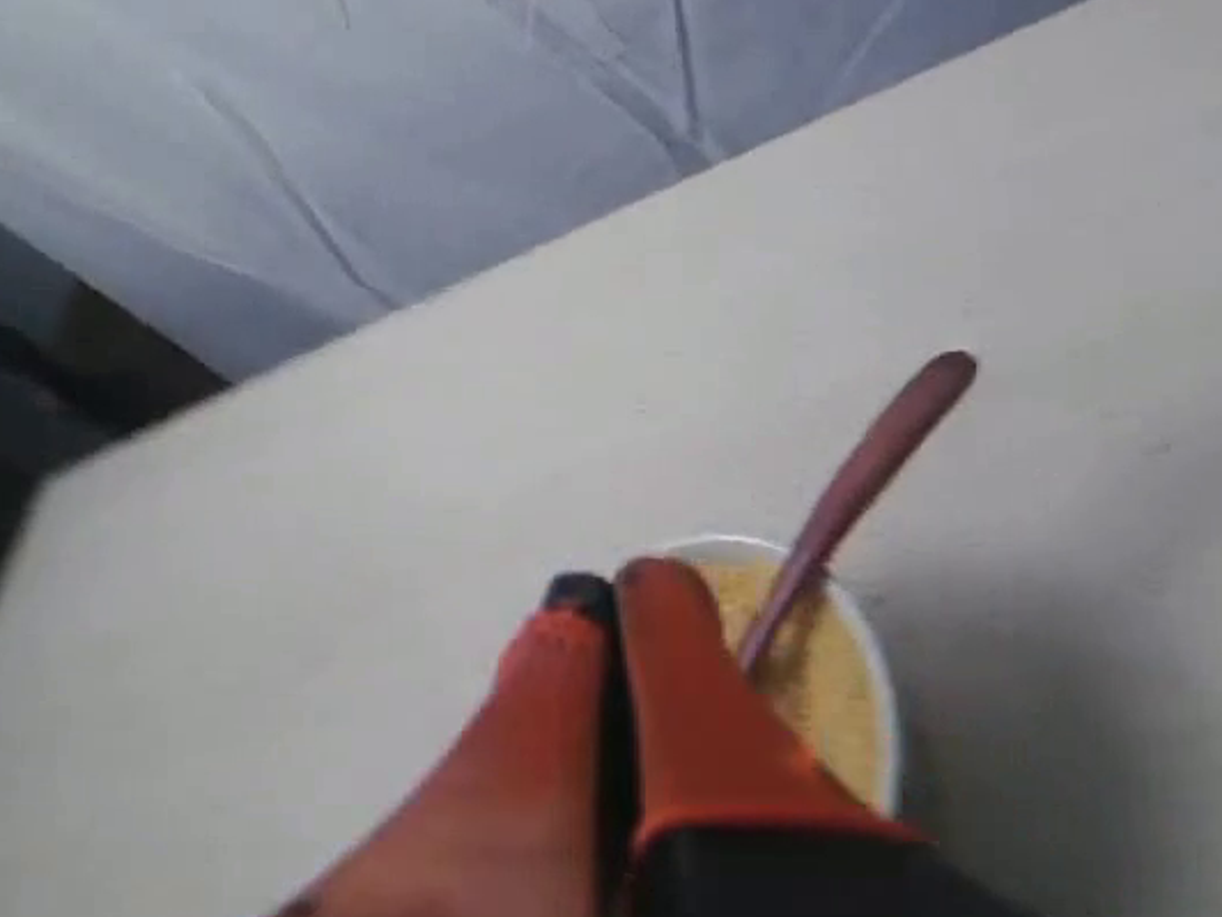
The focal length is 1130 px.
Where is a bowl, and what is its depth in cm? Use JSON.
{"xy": [733, 550], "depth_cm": 31.4}
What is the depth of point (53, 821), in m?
0.60
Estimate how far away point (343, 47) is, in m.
0.67
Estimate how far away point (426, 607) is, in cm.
48.3
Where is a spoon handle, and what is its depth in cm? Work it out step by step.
Pixel: (938, 387)
Edges: (742, 639), (960, 352)
Size in the image = √((960 − 742)² + (639 − 352)²) = 360 px
Actual size ≈ 9.3 cm
Depth = focal length × actual size ÷ size in the image = 1130 × 9.3 ÷ 360 = 29.2 cm
